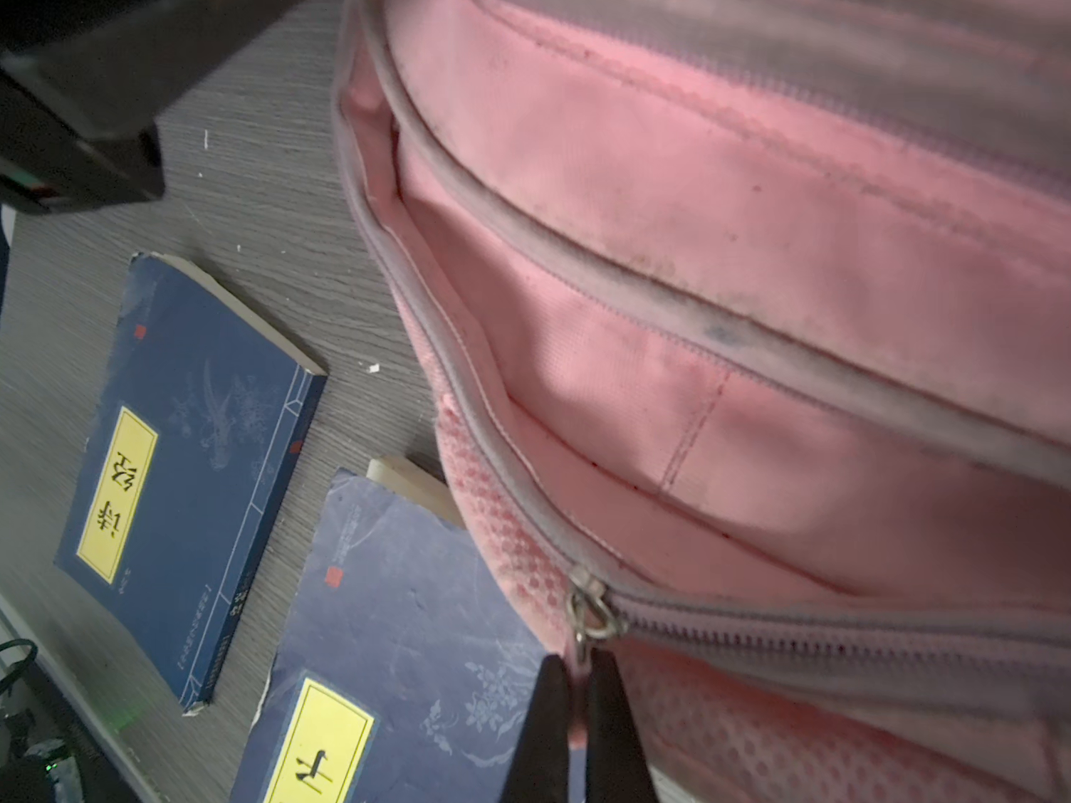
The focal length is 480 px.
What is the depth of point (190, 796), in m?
0.257
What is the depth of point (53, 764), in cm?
28.4
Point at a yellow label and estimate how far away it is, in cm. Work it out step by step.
Location: (134, 436)
Endpoints: (94, 569), (140, 419)
Size in the image = √((140 − 94)² + (569 − 419)²) = 157 px
True size ≈ 9.1 cm
Depth = focal length × true size ÷ size in the image = 480 × 9.1 ÷ 157 = 27.8 cm
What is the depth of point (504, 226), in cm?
11.1
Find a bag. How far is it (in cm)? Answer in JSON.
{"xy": [832, 258], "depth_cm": 8.1}
